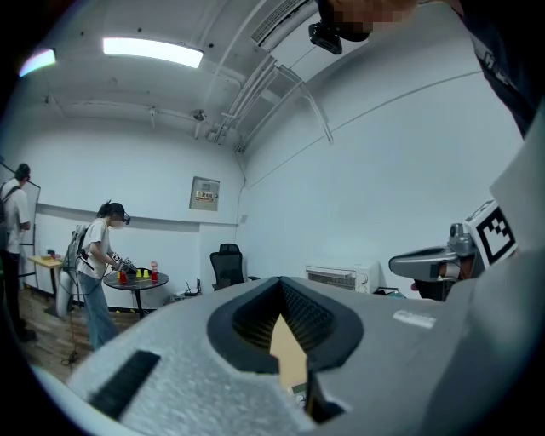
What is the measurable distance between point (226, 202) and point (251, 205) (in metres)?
0.449

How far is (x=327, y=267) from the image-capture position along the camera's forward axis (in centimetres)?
68.2

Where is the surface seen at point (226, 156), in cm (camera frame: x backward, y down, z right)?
(-216.3, -113.8, -91.8)

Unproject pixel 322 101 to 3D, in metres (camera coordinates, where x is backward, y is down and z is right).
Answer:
(-1.067, -1.261, 0.508)

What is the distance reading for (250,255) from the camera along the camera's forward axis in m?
1.923

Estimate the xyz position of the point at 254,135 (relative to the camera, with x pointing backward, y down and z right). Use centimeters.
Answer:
(-201.5, -143.6, -37.5)

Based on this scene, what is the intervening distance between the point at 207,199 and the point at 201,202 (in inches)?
4.11

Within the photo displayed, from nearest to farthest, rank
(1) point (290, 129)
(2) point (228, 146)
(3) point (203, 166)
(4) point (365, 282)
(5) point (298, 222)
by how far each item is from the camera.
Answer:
(4) point (365, 282) → (5) point (298, 222) → (1) point (290, 129) → (3) point (203, 166) → (2) point (228, 146)

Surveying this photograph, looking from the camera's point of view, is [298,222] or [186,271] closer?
[298,222]

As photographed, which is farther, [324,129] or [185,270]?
[185,270]

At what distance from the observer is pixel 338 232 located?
932 millimetres

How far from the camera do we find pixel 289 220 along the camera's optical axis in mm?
1361

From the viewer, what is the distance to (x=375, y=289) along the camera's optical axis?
58.2cm

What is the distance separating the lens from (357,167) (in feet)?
2.741

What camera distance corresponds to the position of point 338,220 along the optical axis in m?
0.939

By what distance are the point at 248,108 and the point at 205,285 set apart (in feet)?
8.891

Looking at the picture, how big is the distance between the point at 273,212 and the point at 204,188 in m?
1.226

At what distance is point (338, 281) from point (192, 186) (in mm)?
2165

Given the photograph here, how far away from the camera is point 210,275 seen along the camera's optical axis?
1.745 metres

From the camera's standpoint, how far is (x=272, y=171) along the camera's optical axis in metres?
1.641

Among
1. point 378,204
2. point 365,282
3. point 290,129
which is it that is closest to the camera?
point 365,282

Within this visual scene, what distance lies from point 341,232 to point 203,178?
2.075 meters

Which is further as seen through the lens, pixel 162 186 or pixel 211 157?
pixel 211 157
